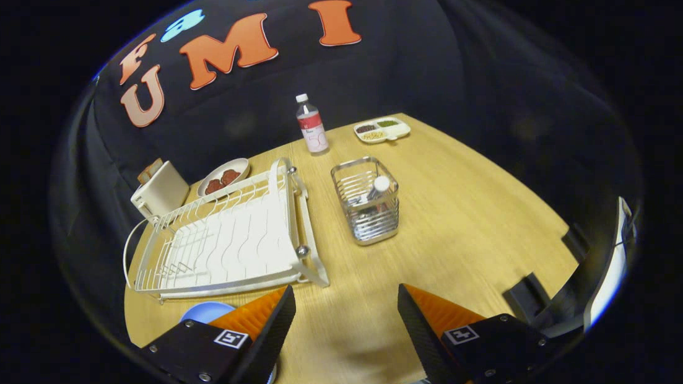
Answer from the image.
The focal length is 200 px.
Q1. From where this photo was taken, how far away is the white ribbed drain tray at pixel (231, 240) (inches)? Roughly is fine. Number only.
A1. 14

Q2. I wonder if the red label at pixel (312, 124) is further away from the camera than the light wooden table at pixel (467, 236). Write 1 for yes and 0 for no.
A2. 1

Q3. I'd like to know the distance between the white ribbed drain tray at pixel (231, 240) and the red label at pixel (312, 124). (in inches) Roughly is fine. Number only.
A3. 15

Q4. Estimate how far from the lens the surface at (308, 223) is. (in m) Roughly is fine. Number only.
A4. 0.33

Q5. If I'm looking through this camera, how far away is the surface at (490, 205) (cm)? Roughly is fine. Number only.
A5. 28

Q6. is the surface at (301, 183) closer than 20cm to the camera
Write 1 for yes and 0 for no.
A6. 0

